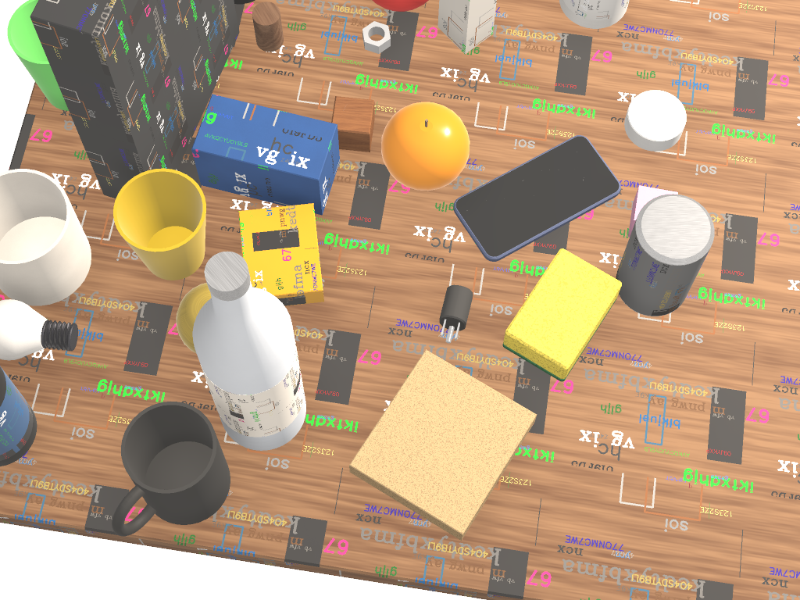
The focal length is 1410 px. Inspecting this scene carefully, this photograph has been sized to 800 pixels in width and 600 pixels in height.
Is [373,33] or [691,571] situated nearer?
[691,571]

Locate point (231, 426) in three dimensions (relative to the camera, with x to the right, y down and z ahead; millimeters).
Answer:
(-141, 106, 1187)

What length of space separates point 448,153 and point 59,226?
36.6cm

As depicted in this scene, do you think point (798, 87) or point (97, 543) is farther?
point (97, 543)

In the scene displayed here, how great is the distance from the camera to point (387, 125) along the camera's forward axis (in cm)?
129.3

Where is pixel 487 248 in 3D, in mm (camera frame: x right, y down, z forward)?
(81, -48, 1298)

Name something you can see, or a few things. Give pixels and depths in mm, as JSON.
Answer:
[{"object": "mug", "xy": [172, 462], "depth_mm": 1223}, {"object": "sponge", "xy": [562, 314], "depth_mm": 1243}]

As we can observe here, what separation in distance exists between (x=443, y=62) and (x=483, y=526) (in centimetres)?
46.3

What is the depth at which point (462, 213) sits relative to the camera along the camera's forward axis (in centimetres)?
131.1

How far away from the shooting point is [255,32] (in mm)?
1371

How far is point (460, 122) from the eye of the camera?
4.231 ft

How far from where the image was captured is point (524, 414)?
4.005 feet

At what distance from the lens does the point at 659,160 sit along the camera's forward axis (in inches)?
52.88

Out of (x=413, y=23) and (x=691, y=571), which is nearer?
(x=691, y=571)

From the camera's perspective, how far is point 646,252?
117.7cm

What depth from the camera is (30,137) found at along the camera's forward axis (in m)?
1.35

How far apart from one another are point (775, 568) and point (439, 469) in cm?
29.5

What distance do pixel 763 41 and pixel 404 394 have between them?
518mm
